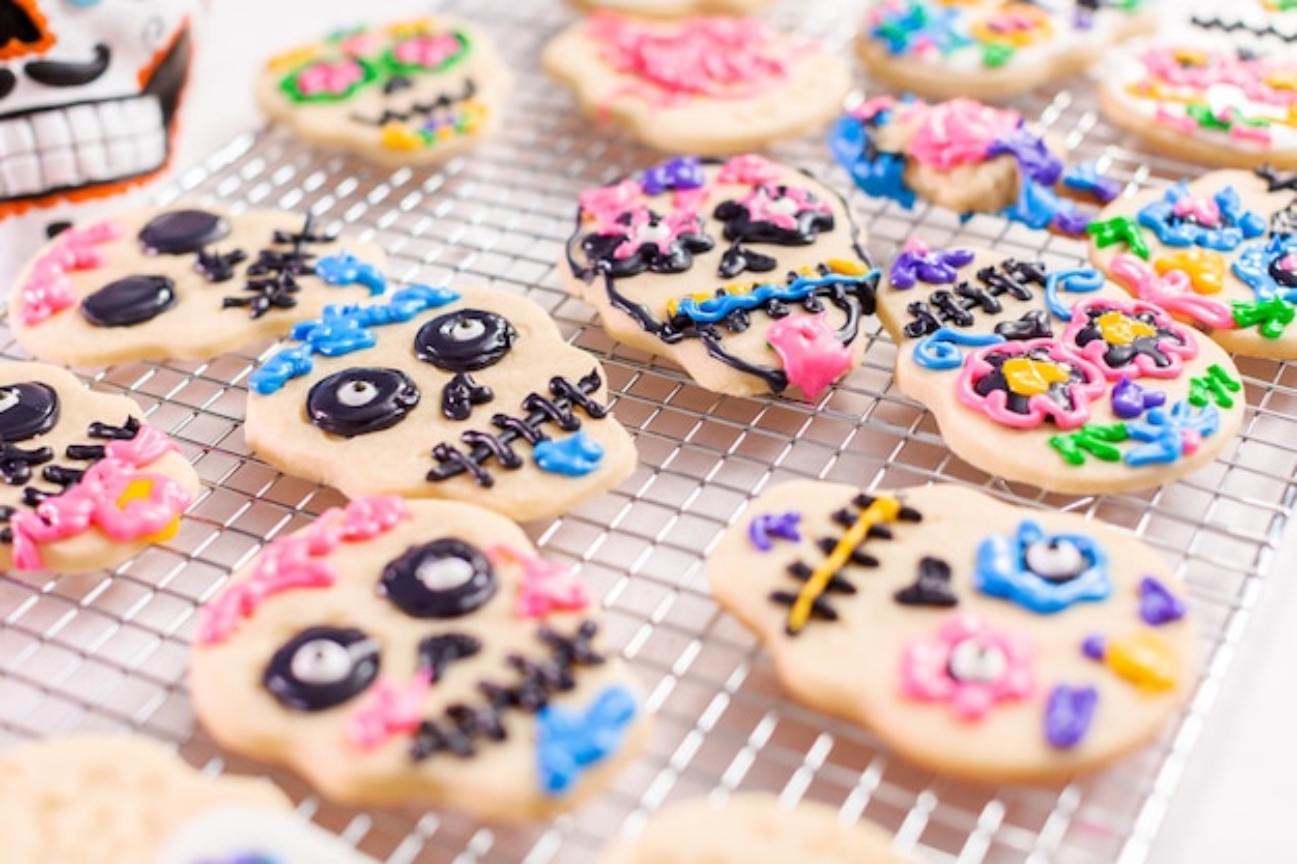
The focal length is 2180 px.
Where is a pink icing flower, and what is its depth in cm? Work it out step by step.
Location: (968, 668)
Opposite edges: (902, 668), (1030, 666)
Apparent span = sqrt((1030 - 902)^2 + (668 - 666)^2) = 128 px
True span ≈ 2.3 cm
Distance = focal length * true span / apparent span = 2180 * 2.3 / 128 = 39.2 cm
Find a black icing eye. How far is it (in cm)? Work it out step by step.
Location: (322, 668)
Opposite edges: (266, 686), (378, 651)
Apparent span = sqrt((378 - 266)^2 + (686 - 651)^2) = 117 px
True span ≈ 2.2 cm
Distance = focal length * true span / apparent span = 2180 * 2.2 / 117 = 41.0 cm
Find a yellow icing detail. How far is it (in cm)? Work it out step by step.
Location: (840, 558)
Opposite edges: (788, 630), (889, 498)
Apparent span = sqrt((889 - 788)^2 + (630 - 498)^2) = 166 px
True span ≈ 3.2 cm
Distance = focal length * true span / apparent span = 2180 * 3.2 / 166 = 42.0 cm
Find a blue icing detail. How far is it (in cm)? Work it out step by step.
Location: (342, 332)
Opposite edges: (249, 378), (448, 289)
Apparent span = sqrt((448 - 249)^2 + (378 - 289)^2) = 218 px
True span ≈ 4.9 cm
Distance = focal length * true span / apparent span = 2180 * 4.9 / 218 = 49.0 cm
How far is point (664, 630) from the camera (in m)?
0.430
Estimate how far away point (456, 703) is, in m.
0.394
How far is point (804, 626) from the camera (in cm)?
41.0
